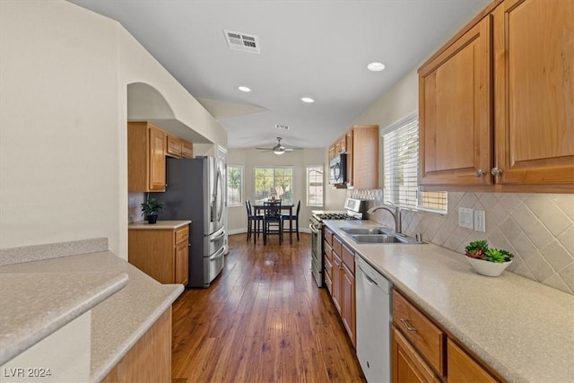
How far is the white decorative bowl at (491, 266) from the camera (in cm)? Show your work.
Endpoints: (465, 258), (512, 262)
Actual size: about 22.5 cm
Apparent size = sqrt((512 - 465)^2 + (262 - 258)^2) = 47 px
Focal length: about 270 px
Depth = focal length * actual size / apparent size = 270 * 22.5 / 47 = 129.3 cm
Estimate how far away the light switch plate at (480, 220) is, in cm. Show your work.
Endpoints: (479, 209), (479, 231)
Actual size: about 12.9 cm
Apparent size = 231 - 209 = 22 px
Depth = focal length * actual size / apparent size = 270 * 12.9 / 22 = 158.3 cm
